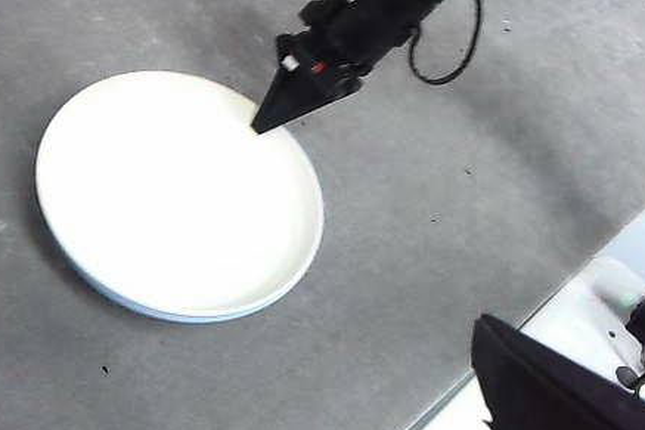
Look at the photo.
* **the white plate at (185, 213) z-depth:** 0.510 m
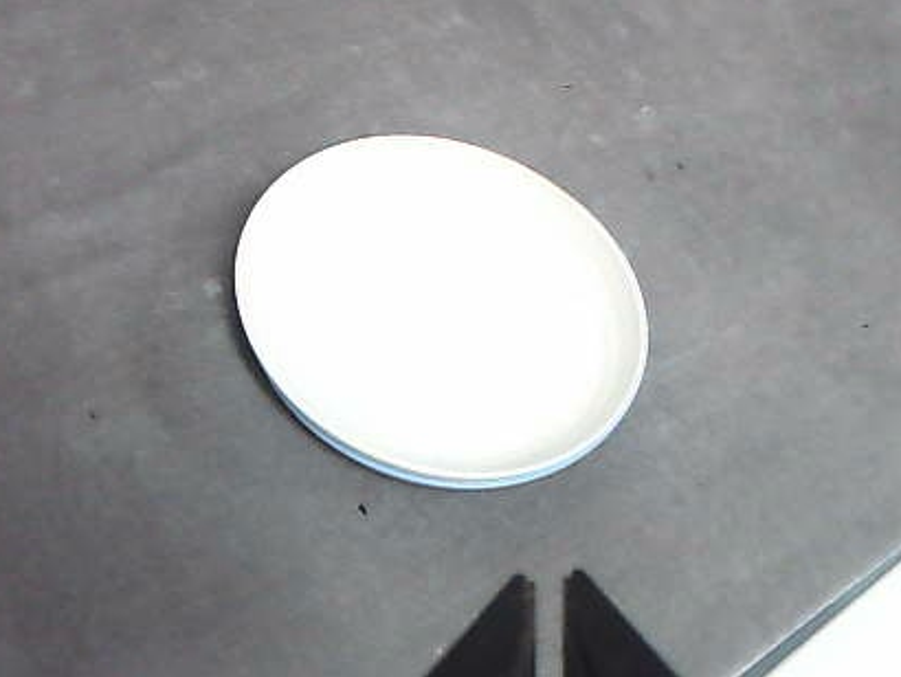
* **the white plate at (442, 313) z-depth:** 0.504 m
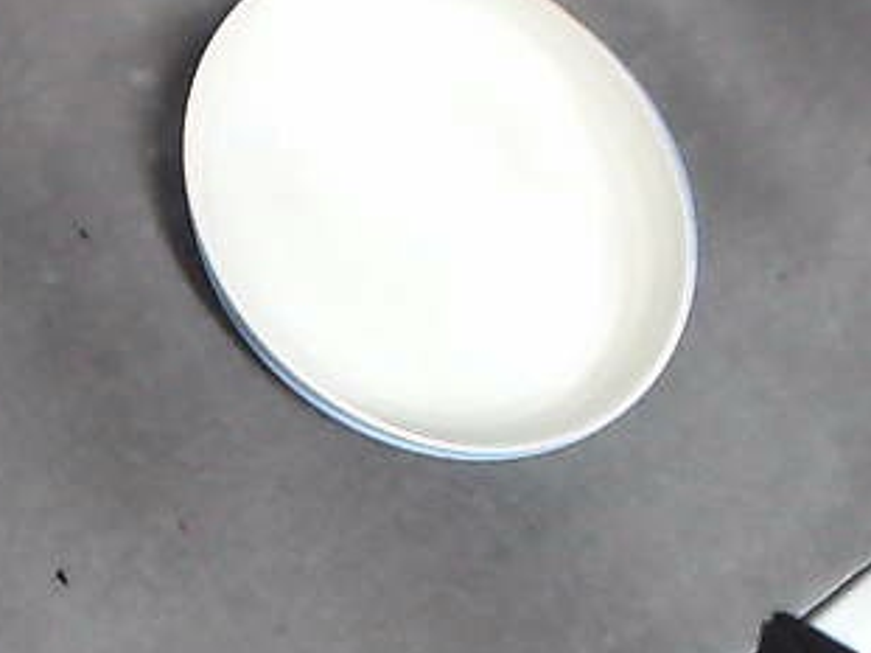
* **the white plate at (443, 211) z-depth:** 0.484 m
